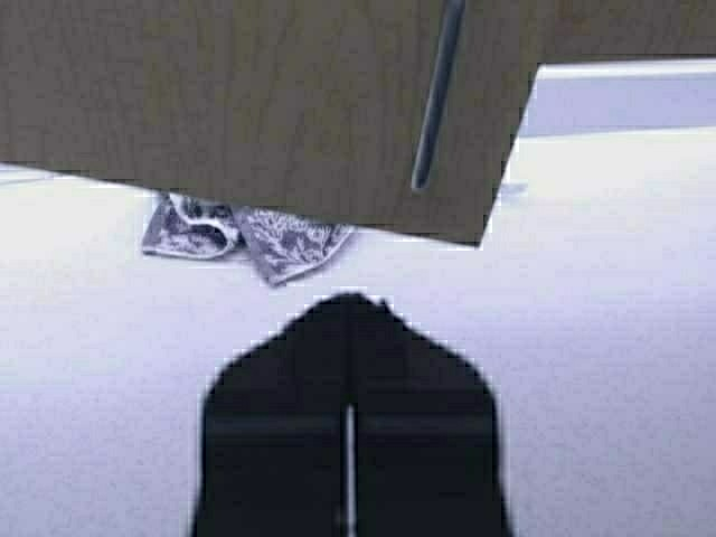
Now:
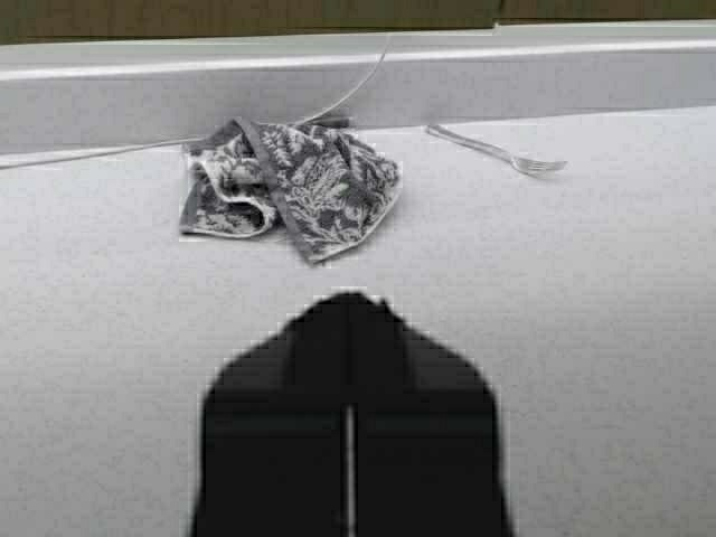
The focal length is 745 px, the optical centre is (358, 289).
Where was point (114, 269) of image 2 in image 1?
[75, 289]
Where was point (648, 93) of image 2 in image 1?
[614, 111]
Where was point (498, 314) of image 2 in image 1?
[458, 336]
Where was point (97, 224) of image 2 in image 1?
[59, 243]
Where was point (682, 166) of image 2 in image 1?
[647, 184]
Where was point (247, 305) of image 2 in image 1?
[208, 327]
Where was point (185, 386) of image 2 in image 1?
[142, 410]
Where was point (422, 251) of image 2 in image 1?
[385, 271]
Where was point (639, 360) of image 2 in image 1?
[596, 382]
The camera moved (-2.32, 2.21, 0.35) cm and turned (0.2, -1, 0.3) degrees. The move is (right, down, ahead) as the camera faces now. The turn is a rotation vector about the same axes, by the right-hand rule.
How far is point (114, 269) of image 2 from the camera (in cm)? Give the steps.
Same point in image 1: (75, 289)
Lens distortion: small
With the camera's turn undone = (75, 289) rotated by (-0.2, 1, -0.3) degrees = (90, 293)
Disparity in x = 90 - 114 = -24 px
Pixels from centre = 90 - 358 = -268 px
Depth = (focal length * move right - pixels from centre * move ahead) / disparity = (745 * (-2.32) - (-268) * 0.35) / (-24) = (-1728.4 - (-93.8)) / (-24) = -1634.6 / (-24) = 68.1 cm
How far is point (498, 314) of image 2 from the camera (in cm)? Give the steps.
Same point in image 1: (458, 336)
Lens distortion: small
With the camera's turn undone = (458, 336) rotated by (-0.2, 1, -0.3) degrees = (472, 338)
Disparity in x = 472 - 498 = -26 px
Pixels from centre = 472 - 358 = 114 px
Depth = (focal length * move right - pixels from centre * move ahead) / disparity = (745 * (-2.32) - 114 * 0.35) / (-26) = (-1728.4 - 39.9) / (-26) = -1768.3 / (-26) = 68.0 cm
